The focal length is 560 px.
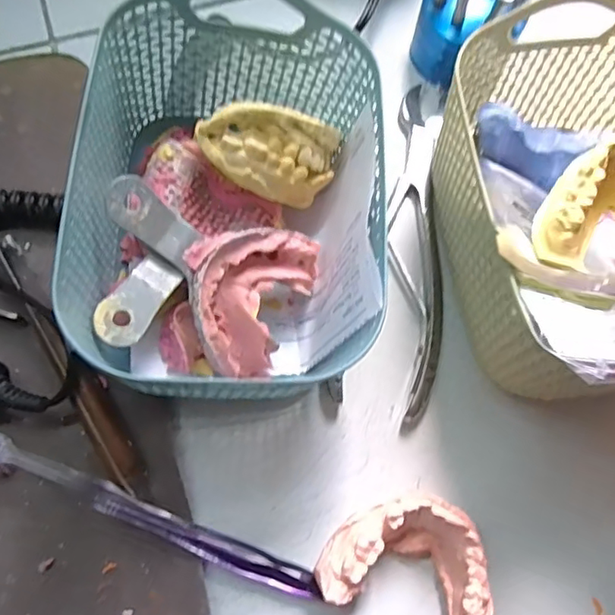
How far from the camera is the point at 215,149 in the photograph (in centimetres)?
24.6

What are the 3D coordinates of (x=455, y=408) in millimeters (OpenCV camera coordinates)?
(72, 49, 273)

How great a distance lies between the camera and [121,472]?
24.6 centimetres

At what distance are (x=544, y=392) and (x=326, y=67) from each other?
18.6 cm

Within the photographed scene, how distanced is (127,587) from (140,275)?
13.6cm

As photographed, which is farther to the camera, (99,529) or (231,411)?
(231,411)

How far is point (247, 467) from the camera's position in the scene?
265 mm

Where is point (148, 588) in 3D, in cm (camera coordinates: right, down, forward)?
(-7.0, 12.3, 24.5)

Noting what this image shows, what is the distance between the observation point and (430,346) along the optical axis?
0.908 ft

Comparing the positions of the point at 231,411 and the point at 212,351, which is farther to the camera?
the point at 231,411

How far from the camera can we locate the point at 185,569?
0.25 metres

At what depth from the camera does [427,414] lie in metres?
0.28

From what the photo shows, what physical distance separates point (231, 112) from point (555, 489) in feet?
0.74

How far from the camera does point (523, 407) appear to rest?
0.874 ft

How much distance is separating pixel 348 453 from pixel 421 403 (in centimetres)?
4.3

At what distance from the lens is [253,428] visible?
272 millimetres

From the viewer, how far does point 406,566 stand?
0.25 m

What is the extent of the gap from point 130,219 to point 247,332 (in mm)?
70

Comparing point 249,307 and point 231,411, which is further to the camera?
point 231,411

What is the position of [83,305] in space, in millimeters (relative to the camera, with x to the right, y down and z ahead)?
(-88, -1, 218)

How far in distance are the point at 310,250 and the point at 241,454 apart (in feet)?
0.34
